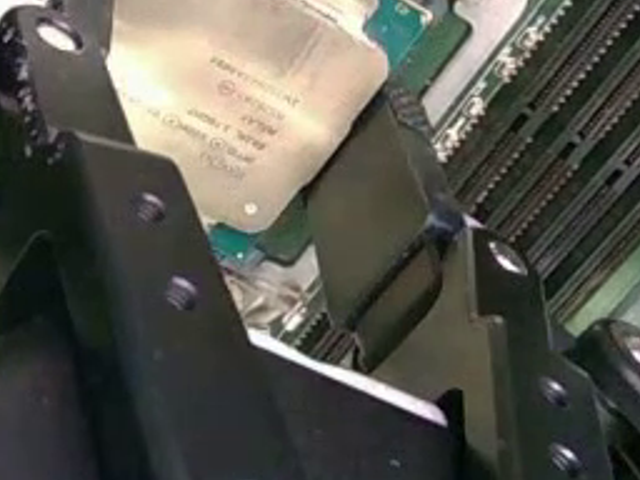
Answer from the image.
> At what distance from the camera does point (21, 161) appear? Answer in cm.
I'd say 9.6 cm.
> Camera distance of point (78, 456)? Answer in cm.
7.1 cm from the camera.
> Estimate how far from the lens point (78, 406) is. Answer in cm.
7.5 cm.
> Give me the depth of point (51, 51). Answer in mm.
That's 106 mm.
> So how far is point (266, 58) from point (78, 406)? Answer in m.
Just about 0.080 m.
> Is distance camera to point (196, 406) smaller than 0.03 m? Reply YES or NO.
NO
